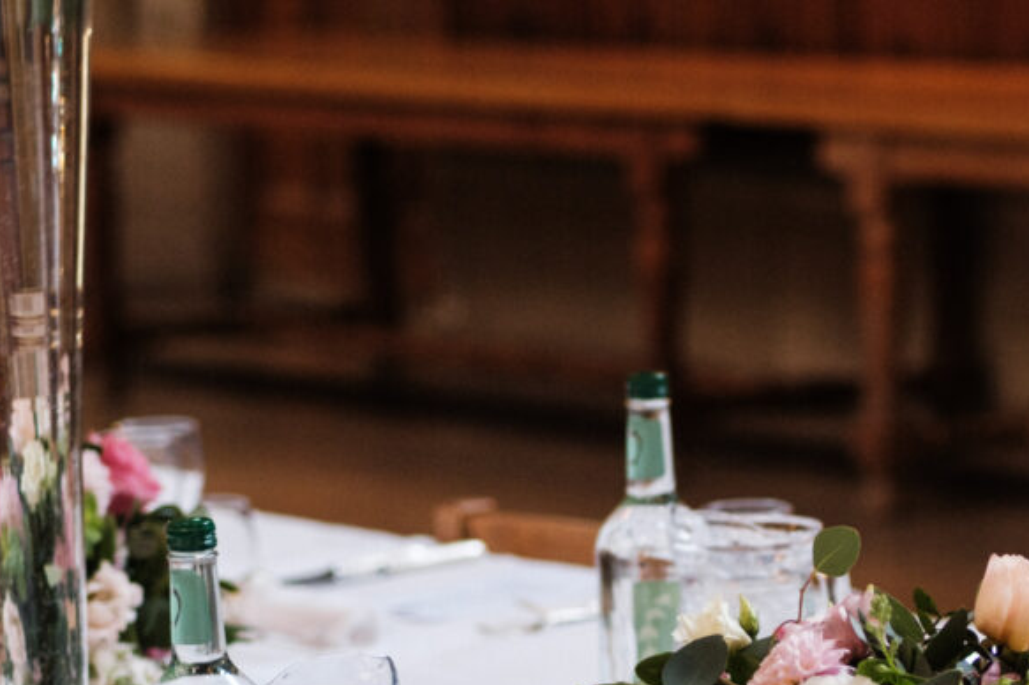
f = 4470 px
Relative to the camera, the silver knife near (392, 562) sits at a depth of 366 centimeters.
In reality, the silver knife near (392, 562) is 2 centimeters wide.
